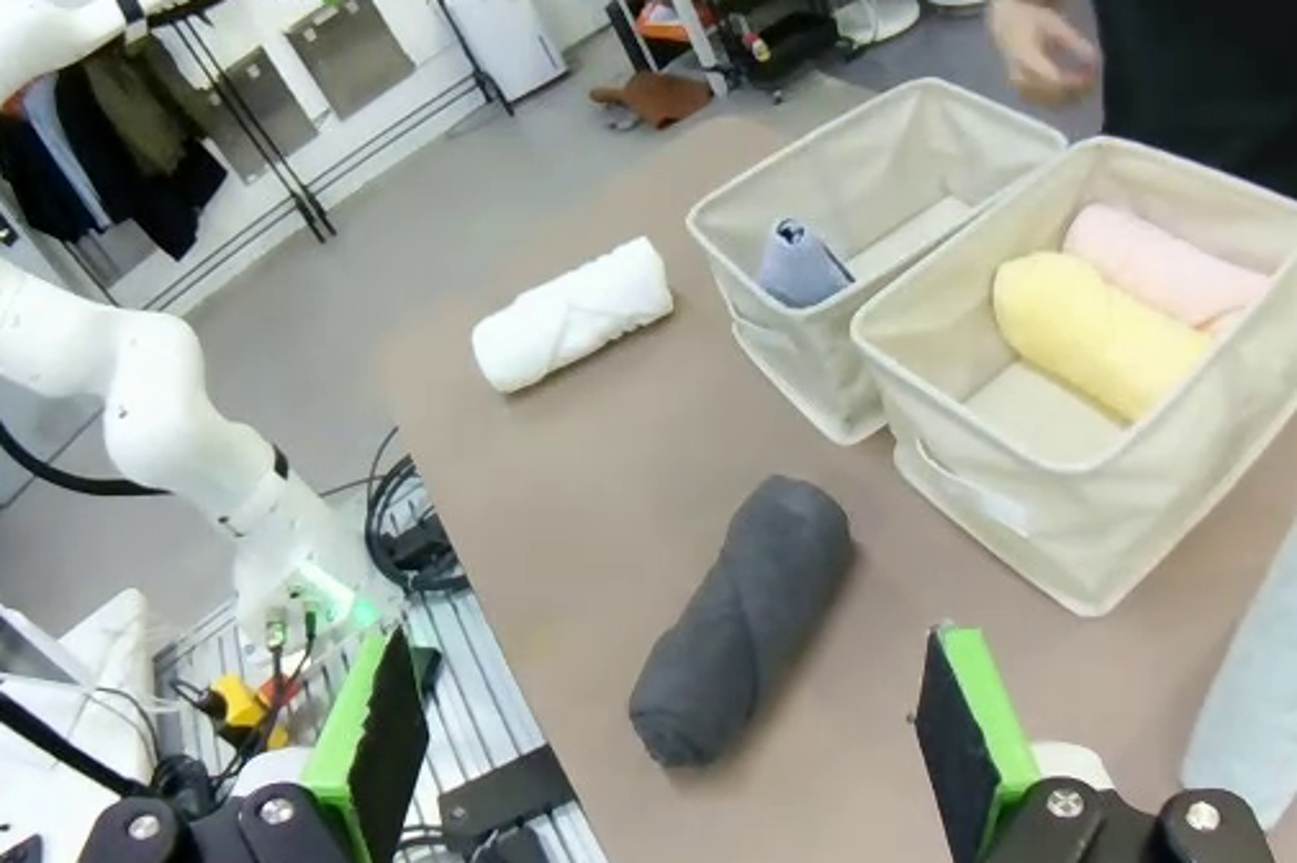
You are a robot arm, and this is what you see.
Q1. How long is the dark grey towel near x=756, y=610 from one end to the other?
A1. 21.1 centimetres

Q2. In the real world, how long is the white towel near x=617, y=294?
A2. 21.4 centimetres

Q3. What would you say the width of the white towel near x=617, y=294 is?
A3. 8.4 centimetres

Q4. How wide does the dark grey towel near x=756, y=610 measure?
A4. 7.9 centimetres

